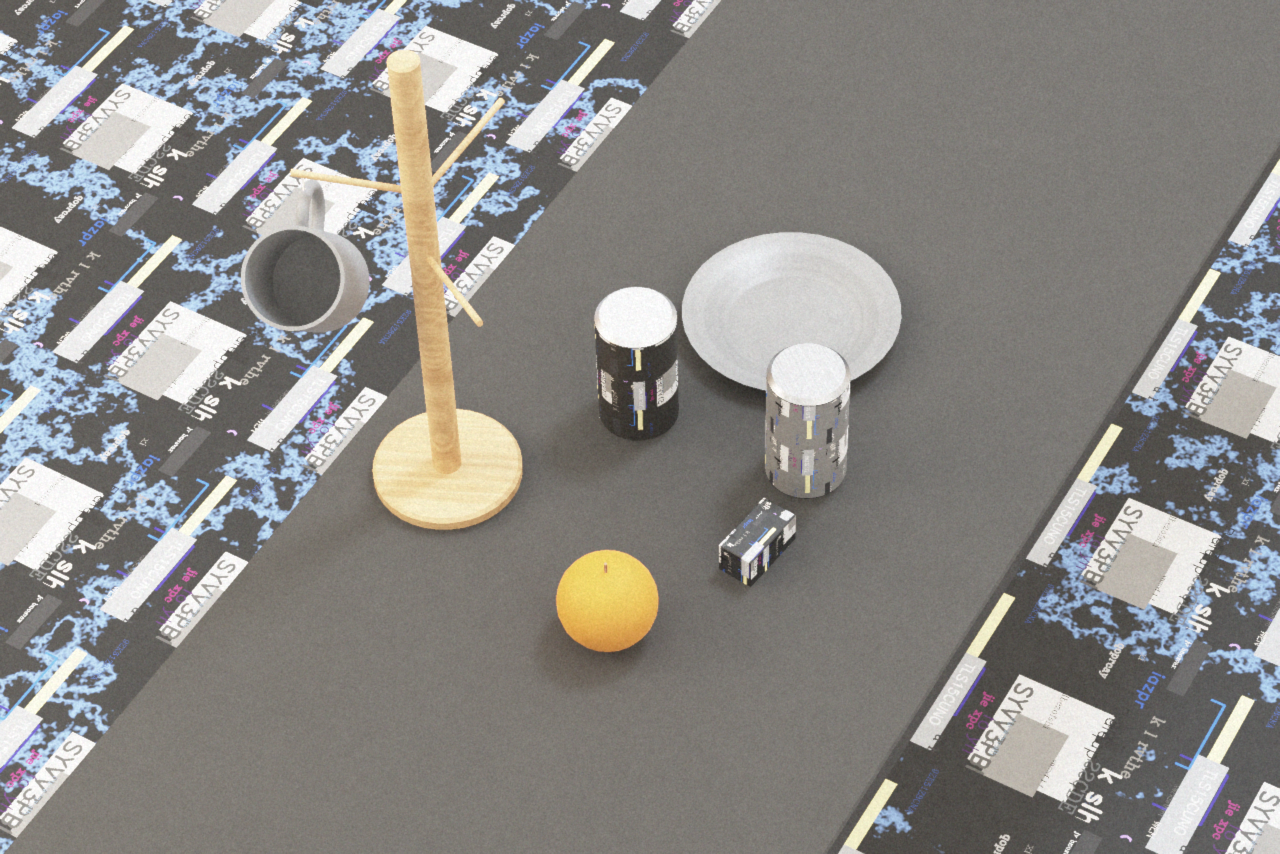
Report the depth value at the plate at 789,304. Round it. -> ~9 ft.
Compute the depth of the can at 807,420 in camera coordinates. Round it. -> ~8 ft.
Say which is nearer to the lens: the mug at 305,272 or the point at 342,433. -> The mug at 305,272.
